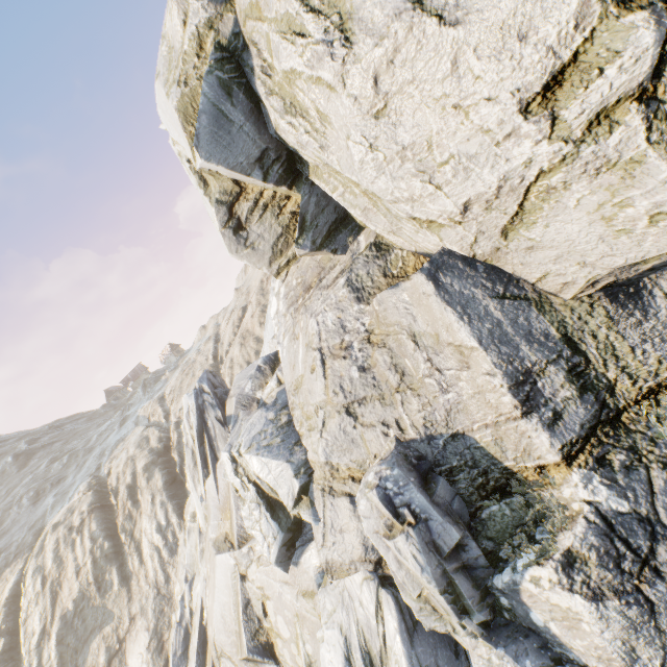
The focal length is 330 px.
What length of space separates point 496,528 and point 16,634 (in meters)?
40.3

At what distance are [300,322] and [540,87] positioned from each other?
10059 millimetres

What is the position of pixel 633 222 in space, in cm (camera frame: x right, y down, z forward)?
(489, -181, 545)

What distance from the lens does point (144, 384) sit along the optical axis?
63.9 meters

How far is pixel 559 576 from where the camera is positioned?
21.6 ft

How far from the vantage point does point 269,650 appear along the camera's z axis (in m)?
13.2

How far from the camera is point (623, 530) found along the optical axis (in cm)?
623

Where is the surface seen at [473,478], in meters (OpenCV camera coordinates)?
(3.49, 3.62, 8.30)

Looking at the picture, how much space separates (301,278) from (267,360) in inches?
193

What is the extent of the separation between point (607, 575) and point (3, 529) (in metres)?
65.7

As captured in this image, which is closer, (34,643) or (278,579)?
(278,579)

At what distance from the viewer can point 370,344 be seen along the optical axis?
10516 millimetres

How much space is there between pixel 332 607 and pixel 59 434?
310 ft

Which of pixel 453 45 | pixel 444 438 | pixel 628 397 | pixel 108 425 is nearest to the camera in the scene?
pixel 453 45

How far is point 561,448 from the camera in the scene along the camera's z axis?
6.88 meters

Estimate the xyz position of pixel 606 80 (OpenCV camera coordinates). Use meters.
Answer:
(3.64, -3.37, 4.45)

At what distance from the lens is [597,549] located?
630 centimetres

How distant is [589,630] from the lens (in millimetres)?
6281

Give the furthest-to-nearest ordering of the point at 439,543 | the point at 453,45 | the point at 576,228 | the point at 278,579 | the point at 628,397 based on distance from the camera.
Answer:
the point at 278,579 > the point at 439,543 > the point at 628,397 > the point at 576,228 > the point at 453,45

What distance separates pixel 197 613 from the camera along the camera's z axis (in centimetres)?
1847

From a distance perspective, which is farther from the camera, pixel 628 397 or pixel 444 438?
pixel 444 438

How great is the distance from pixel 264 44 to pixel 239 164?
3029 mm

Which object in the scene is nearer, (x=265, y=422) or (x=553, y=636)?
(x=553, y=636)
